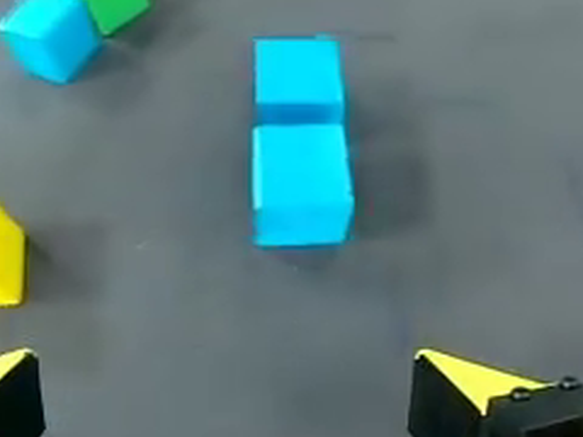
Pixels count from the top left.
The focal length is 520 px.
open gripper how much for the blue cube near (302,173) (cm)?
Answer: 2.9 centimetres
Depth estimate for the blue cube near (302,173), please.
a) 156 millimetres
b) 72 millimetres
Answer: a) 156 millimetres
